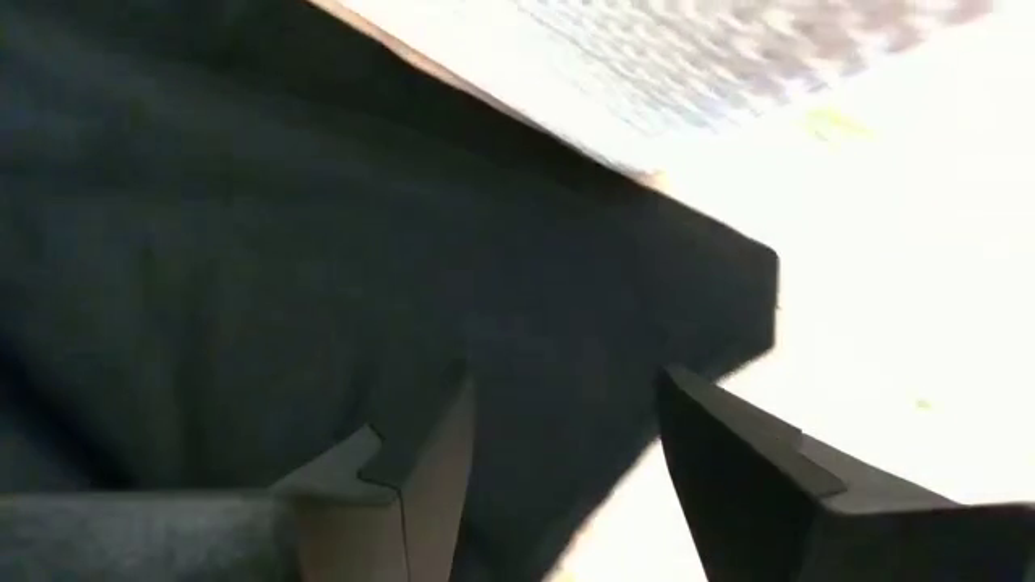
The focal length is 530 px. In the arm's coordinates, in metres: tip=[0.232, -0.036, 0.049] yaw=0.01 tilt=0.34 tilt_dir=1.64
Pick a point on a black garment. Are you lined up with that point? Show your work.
Black garment: at (293, 228)
Spot straight below the gripper: (557, 348)
Offset right in the picture ≈ -0.087 m
Offset up in the picture ≈ 0.040 m
Picture right, in the arm's axes = (cos(yaw), sin(yaw)) = (cos(0.01), sin(0.01)) = (1.000, 0.010)
Picture up, in the arm's axes = (-sin(yaw), cos(yaw)) = (-0.010, 1.000)
Move = offset right · picture right + offset up · picture up = -0.087 · (1.000, 0.010) + 0.040 · (-0.010, 1.000) = (-0.087, 0.039) m
Goal = tip + move = (0.232, -0.036) + (-0.087, 0.039) = (0.145, 0.003) m
Length of the move = √((-0.087)² + 0.039²) = 0.095 m
Lined up (within 0.02 m)? 0.095 ≥ 0.02, so no
